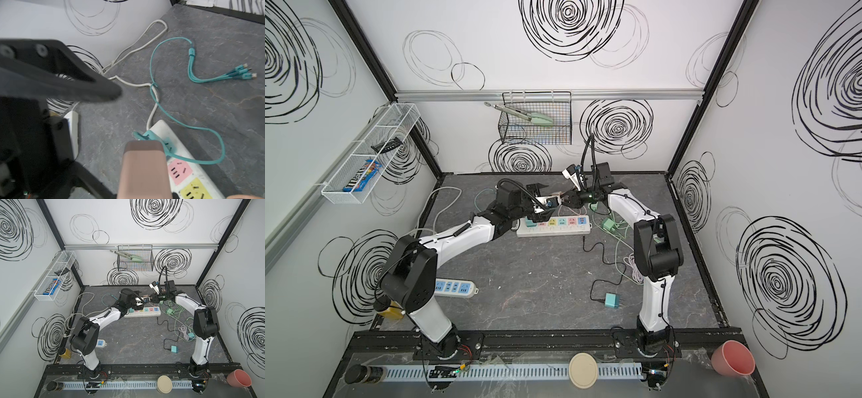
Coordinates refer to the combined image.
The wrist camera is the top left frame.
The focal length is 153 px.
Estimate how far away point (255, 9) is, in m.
0.378
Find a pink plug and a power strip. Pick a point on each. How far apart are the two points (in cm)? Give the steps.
Pink plug: at (144, 179), depth ≈ 7.4 cm
Power strip: at (196, 186), depth ≈ 22.2 cm
Difference across the image ≈ 10.4 cm
Depth difference = 22.2 − 7.4 = 14.8 cm
Distance = √(difference across the image² + depth difference²) = √(10.4² + 14.8²) = 18.1 cm
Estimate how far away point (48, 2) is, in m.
0.509
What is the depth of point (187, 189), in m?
0.227
